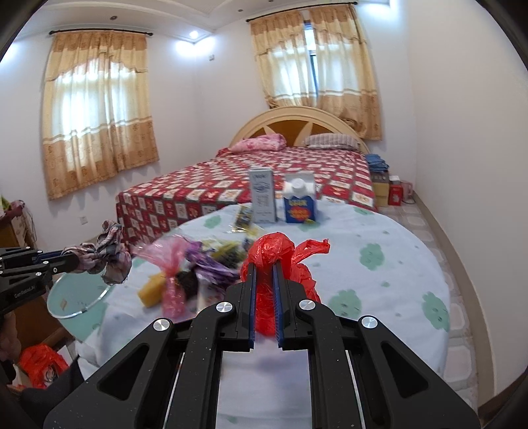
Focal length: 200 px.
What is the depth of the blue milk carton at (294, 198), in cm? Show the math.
Actual size ≈ 7.5 cm
Endpoints: (283, 199), (316, 197)
Apparent size = √((316 − 283)² + (199 − 197)²) = 33 px
Depth = focal length × actual size / apparent size = 200 × 7.5 / 33 = 45.5 cm
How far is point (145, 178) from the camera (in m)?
2.30
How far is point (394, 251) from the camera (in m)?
0.30
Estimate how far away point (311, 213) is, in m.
0.46
